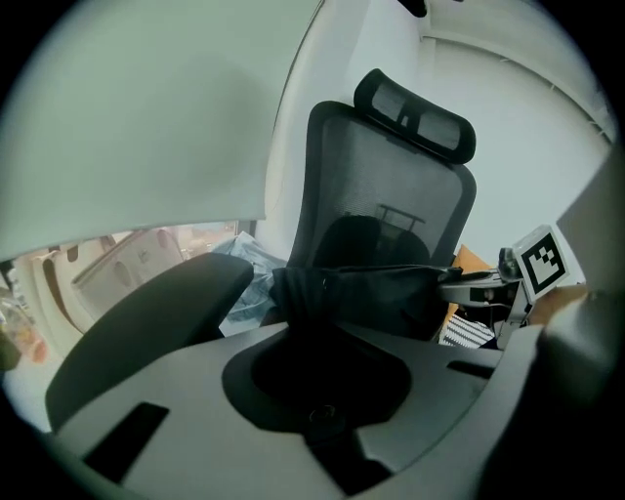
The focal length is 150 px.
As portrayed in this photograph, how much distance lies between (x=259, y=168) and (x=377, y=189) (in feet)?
1.220

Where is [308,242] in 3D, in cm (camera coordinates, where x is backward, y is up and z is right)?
(-33.7, 1.4, -0.9)

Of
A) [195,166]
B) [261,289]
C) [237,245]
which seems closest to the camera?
[195,166]

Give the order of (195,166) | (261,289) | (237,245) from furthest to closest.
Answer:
1. (237,245)
2. (261,289)
3. (195,166)

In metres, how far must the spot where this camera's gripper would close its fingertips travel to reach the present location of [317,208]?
0.274

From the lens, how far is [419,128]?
288 mm

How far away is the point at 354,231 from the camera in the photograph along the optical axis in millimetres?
349

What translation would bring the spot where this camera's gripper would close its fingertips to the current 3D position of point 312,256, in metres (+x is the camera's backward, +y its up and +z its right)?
(-0.239, 0.035, -0.008)

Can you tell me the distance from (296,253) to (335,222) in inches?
4.65

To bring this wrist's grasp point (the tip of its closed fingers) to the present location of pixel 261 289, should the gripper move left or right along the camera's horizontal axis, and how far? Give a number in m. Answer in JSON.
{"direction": "left", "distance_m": 0.165}

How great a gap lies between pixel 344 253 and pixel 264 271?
0.257 m

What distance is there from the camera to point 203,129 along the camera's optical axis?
266 millimetres

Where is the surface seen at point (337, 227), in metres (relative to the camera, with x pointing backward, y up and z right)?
(-0.346, 0.052, 0.060)

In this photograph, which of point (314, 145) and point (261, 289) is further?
point (261, 289)

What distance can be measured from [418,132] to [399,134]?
0.203 ft

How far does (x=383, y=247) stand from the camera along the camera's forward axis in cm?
36.0

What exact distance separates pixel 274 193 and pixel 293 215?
4.58 inches

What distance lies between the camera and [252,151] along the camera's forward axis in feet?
1.306

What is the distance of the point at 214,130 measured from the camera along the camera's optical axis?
287 millimetres

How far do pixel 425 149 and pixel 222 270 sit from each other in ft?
1.770

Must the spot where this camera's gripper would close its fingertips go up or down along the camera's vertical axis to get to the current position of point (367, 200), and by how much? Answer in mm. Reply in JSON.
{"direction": "up", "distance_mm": 173}

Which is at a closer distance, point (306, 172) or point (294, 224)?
point (306, 172)

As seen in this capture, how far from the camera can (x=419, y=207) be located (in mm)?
348

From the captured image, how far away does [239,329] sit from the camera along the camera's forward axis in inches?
15.51

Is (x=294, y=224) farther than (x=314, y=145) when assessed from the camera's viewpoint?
Yes

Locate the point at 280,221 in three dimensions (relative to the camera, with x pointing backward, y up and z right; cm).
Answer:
(-49.4, 9.5, -10.7)

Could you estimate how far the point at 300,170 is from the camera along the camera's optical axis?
40.5cm
